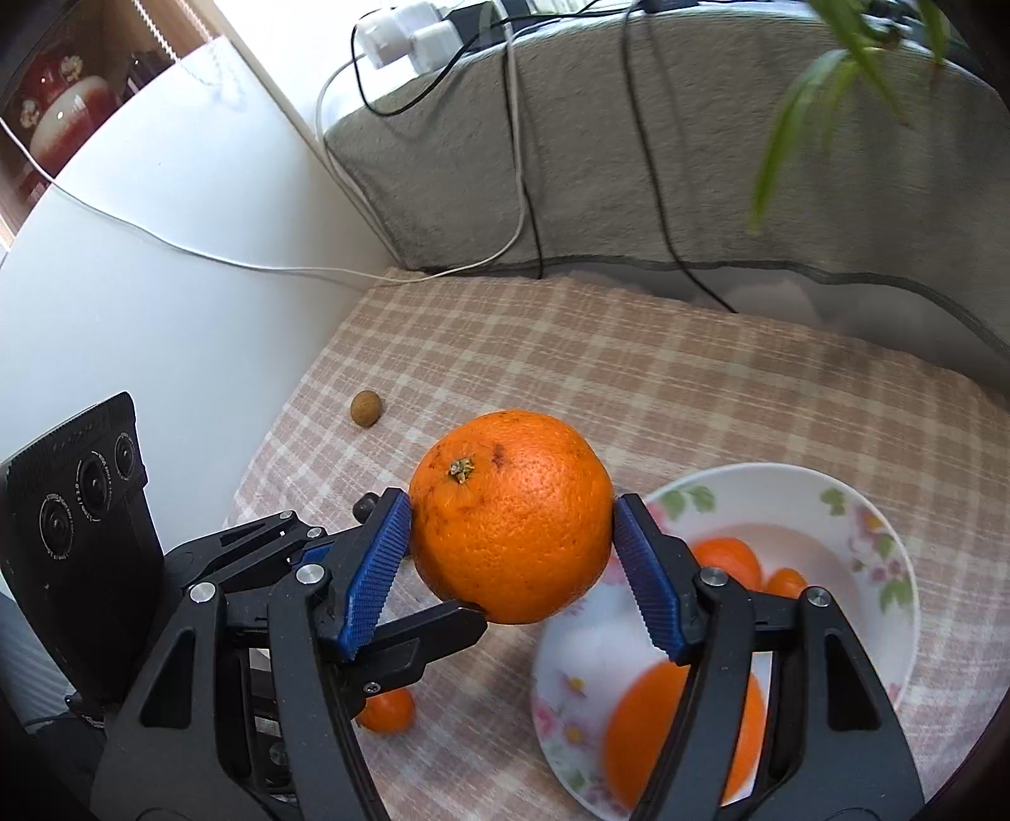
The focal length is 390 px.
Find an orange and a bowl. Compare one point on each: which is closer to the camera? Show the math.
Orange: at (513, 497), depth ≈ 10.4 cm
Bowl: at (805, 520), depth ≈ 13.2 cm
Compare the depths: 10.4 < 13.2
Answer: orange
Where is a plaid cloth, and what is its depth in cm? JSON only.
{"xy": [671, 389], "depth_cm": 22.5}
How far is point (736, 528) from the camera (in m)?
0.151
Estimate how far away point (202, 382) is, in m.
0.315
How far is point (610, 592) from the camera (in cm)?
15.7
